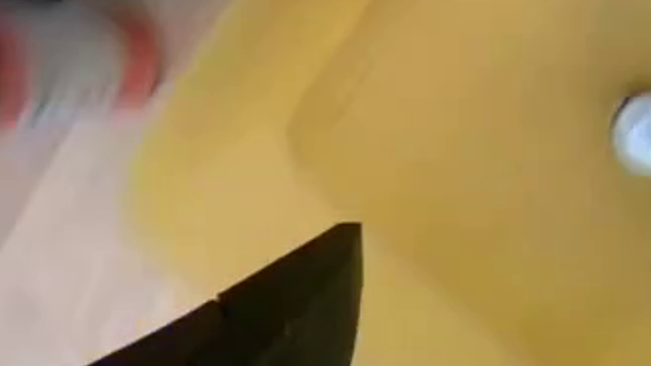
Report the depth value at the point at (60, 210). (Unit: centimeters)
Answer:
Roughly 24.9 cm.
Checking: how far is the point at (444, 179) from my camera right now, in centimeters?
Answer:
Roughly 19.9 cm.
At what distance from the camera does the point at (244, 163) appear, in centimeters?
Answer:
Roughly 22.1 cm.
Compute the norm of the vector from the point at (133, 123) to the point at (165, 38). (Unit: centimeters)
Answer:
Roughly 3.2 cm.
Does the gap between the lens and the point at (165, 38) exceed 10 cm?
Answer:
Yep.
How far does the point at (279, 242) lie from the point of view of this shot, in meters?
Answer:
Roughly 0.224 m.
